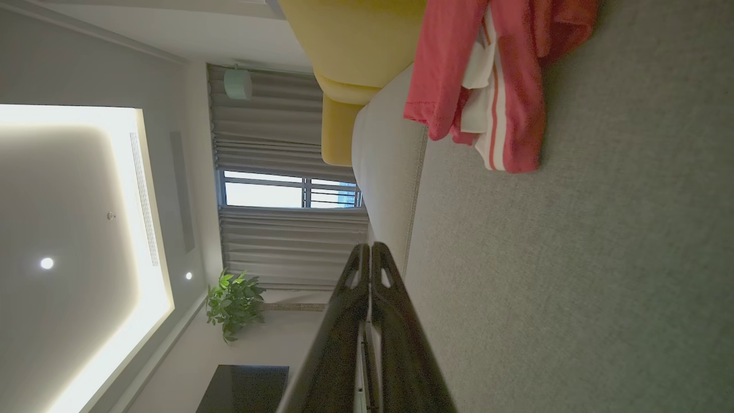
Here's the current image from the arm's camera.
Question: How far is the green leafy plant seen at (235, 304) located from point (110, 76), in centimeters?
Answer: 243.9 centimeters

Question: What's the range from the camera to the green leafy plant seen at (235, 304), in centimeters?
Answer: 327.0 centimeters

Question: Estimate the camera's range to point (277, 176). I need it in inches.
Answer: 149.0 inches

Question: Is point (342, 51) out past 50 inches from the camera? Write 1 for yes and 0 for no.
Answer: 0

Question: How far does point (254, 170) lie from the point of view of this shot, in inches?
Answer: 144.3 inches

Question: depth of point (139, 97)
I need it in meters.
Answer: 2.523 meters

